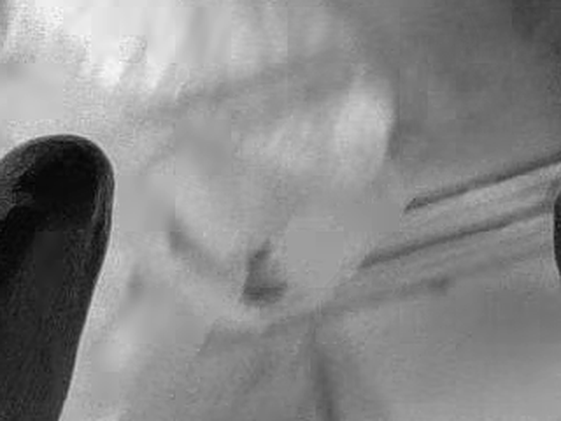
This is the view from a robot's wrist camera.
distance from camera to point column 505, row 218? 60.9 cm
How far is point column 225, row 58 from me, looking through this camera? 29.2 cm
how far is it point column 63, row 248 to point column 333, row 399 68.0 cm
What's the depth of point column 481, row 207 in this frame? 61.2 cm
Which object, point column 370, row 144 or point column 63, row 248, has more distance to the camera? Point column 370, row 144
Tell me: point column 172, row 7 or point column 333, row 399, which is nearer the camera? Point column 172, row 7
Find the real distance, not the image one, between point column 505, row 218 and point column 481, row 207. 2.2 cm
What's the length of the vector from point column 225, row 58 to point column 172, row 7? 3.4 cm
